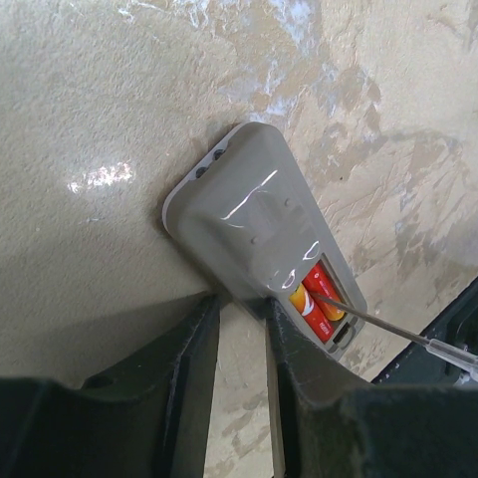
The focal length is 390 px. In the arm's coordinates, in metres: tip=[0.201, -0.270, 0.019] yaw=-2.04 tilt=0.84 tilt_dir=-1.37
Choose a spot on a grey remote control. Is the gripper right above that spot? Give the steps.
Grey remote control: at (246, 214)
Spot straight below the gripper: (240, 306)
Error right in the image ≈ -0.005 m
Error up in the image ≈ 0.040 m
Image right, in the arm's axes = (cos(yaw), sin(yaw)) = (cos(-2.04), sin(-2.04)) = (-0.452, -0.892)
Image up, in the arm's axes = (-sin(yaw), cos(yaw)) = (0.892, -0.452)
Move = error right · image right + error up · image up = -0.005 · (-0.452, -0.892) + 0.040 · (0.892, -0.452) = (0.038, -0.014) m
Target = tip + move = (0.201, -0.270) + (0.038, -0.014) = (0.239, -0.284) m
Length of the move = √(0.038² + (-0.014)²) = 0.040 m
Lined up (within 0.02 m)? 0.040 ≥ 0.02, so no
